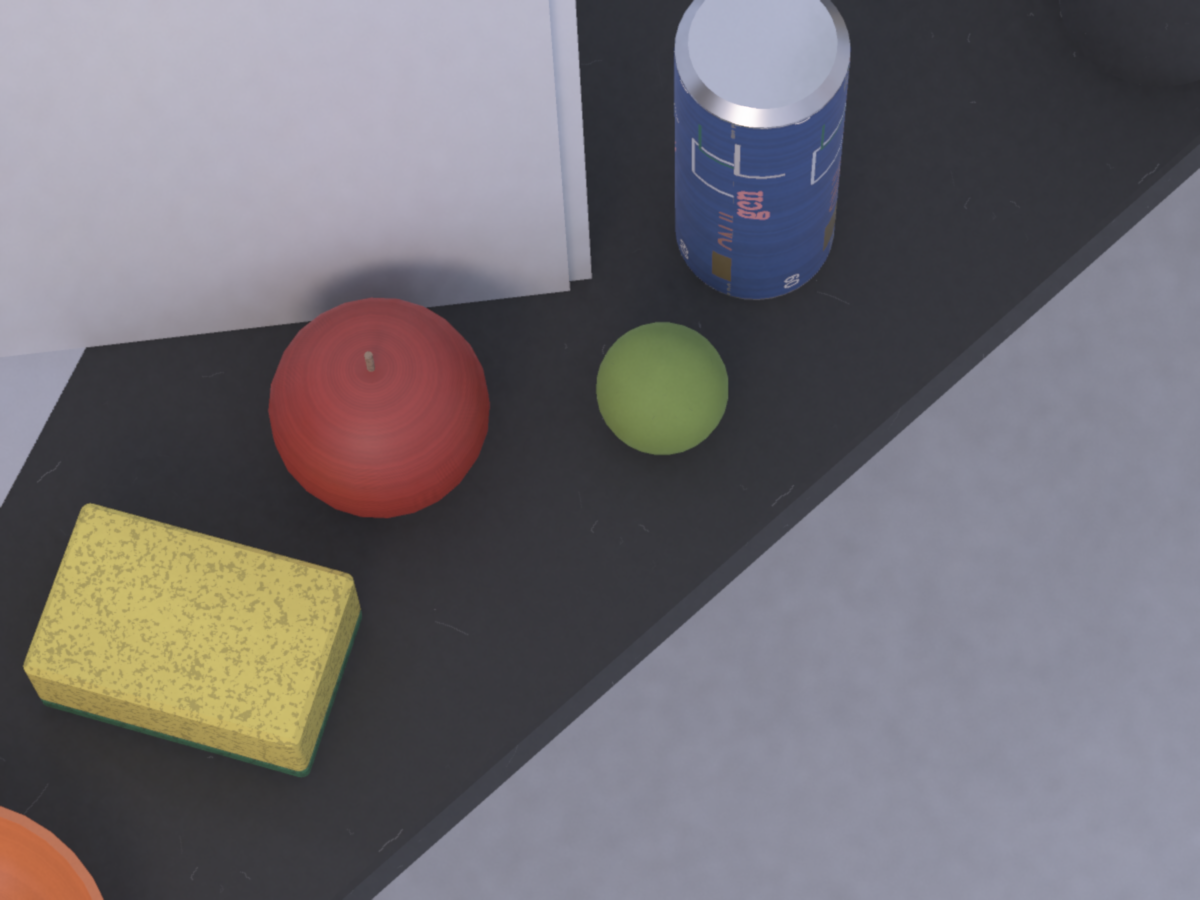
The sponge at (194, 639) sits 1.098 m from the camera.
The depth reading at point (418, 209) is 1.108 m.
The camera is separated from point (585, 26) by 1.216 m.
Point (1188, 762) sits 1.833 m from the camera.
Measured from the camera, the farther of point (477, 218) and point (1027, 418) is point (1027, 418).
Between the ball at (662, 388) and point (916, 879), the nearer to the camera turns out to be the ball at (662, 388).
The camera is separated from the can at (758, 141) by 1.064 m.
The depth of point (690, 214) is 1.137 m.
